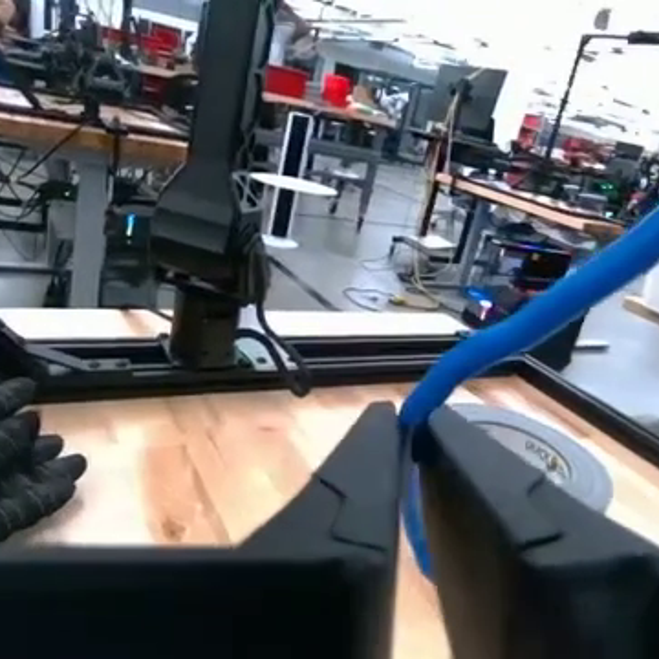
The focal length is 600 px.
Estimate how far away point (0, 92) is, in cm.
186.5
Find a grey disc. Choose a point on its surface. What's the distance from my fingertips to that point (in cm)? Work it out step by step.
Where the fingertips would meet: pixel (404, 428), depth ~ 10.9 cm
Grey disc: pixel (551, 451), depth ~ 42.9 cm
Forward = object depth - fingertip depth = 42.9 - 10.9 = 32.0 cm
Right of the fingertips ~ 13.8 cm
Down from the fingertips ~ 7.1 cm
Distance = sqrt(forward**2 + right**2 + down**2) = sqrt(32.0**2 + 13.8**2 + 7.1**2) = 35.6 cm
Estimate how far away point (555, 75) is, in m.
4.130
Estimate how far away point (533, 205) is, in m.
3.110
